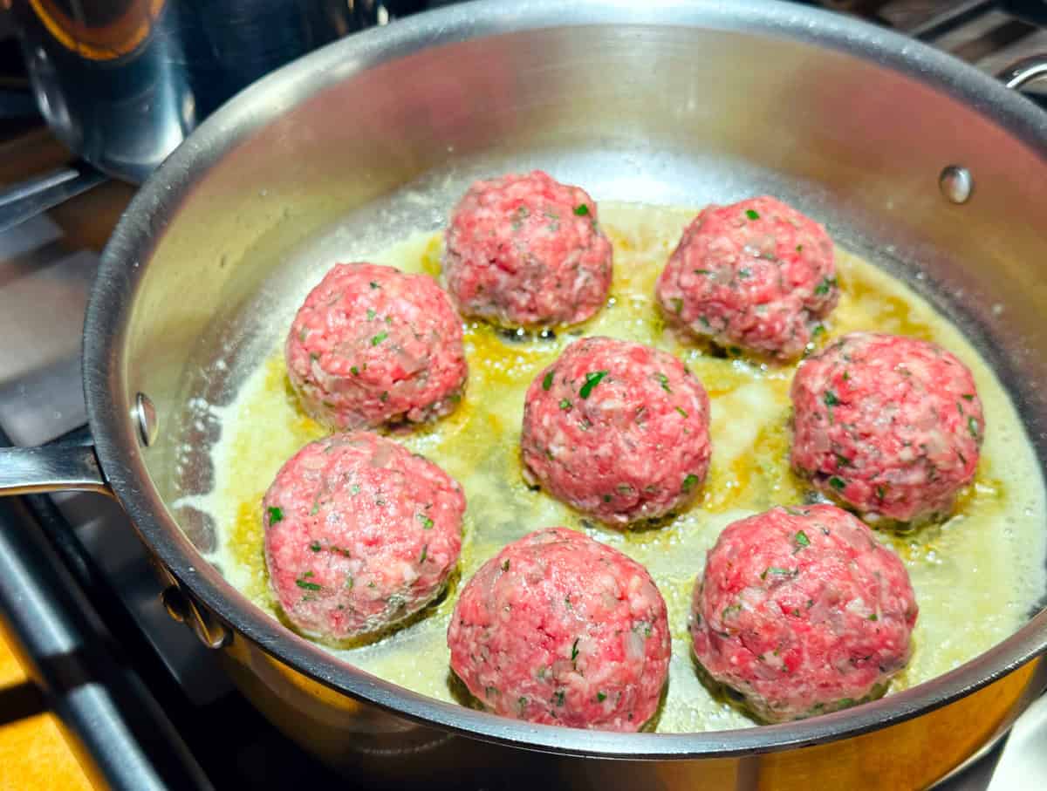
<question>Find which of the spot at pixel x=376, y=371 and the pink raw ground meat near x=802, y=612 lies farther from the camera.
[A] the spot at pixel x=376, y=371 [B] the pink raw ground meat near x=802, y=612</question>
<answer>A</answer>
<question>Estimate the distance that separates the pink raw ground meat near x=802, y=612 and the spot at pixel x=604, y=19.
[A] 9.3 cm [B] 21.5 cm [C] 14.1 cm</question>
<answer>B</answer>
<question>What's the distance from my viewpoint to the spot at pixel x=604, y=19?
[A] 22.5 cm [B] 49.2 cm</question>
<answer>B</answer>
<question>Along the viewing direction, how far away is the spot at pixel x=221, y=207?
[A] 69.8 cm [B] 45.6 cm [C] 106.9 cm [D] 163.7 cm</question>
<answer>B</answer>
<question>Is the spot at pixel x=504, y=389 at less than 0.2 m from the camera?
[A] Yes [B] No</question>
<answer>B</answer>
